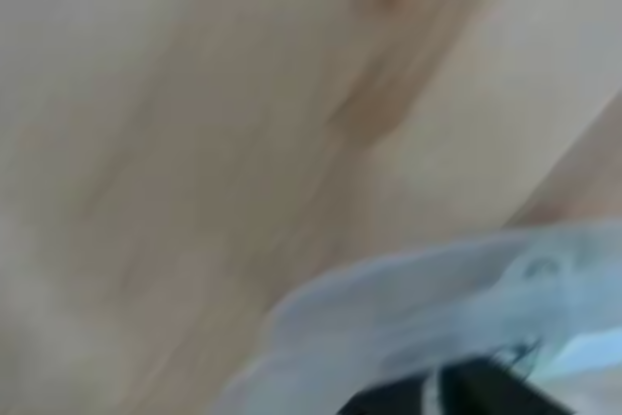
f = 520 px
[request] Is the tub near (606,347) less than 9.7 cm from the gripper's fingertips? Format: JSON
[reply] {"answer": true}
